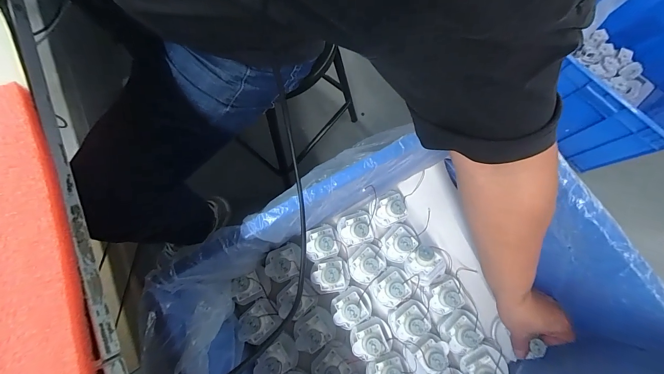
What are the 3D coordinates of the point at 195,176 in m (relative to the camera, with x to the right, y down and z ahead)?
(-0.383, -0.031, 0.797)

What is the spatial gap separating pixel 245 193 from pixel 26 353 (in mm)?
769

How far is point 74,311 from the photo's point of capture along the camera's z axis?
0.495 feet

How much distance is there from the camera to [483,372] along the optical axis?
43.6 centimetres

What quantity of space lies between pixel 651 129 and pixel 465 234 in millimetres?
640

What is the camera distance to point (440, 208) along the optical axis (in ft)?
1.87

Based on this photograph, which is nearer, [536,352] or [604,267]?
[604,267]

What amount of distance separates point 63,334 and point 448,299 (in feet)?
1.53

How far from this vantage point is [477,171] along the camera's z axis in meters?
0.30

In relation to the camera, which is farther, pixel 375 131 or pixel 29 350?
pixel 375 131

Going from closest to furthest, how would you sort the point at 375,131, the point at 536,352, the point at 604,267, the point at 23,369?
the point at 23,369, the point at 604,267, the point at 536,352, the point at 375,131

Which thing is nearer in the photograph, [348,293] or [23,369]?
[23,369]

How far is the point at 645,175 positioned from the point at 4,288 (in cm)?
193.2

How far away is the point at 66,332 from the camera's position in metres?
0.14

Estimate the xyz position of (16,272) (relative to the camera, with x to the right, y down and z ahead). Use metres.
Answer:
(-0.168, 0.045, 0.151)

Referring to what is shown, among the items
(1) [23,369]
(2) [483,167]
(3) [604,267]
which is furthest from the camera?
(3) [604,267]

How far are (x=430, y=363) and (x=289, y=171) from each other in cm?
56.4

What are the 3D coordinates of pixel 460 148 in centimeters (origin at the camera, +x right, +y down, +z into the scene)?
(11.7, -3.5, 25.9)

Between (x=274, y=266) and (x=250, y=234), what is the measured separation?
0.15m

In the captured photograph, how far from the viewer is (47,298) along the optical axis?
0.15 m

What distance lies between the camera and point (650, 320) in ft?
1.12

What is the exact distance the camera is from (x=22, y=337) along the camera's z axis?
0.469 feet

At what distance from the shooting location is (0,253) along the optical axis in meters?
0.15
